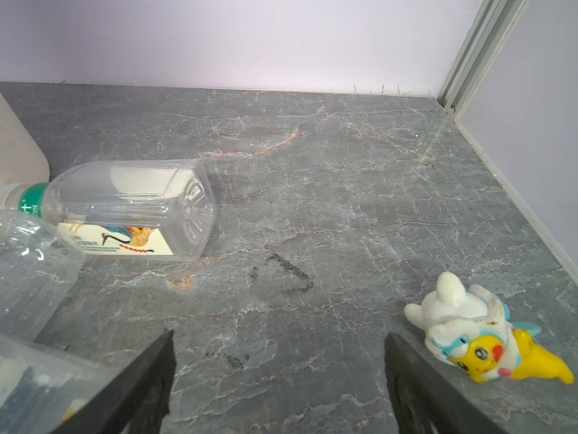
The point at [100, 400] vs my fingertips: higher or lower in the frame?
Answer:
Lower
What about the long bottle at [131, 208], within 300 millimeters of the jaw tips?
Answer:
Yep
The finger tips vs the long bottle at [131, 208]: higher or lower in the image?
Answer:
Lower
